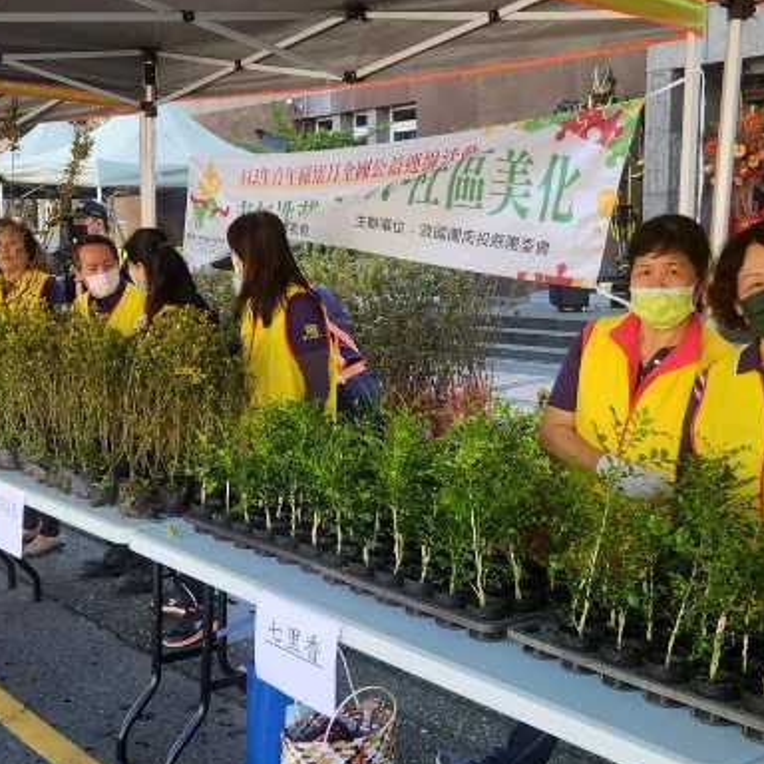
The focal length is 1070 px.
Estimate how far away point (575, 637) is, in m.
1.90
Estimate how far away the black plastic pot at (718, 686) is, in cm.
170.2
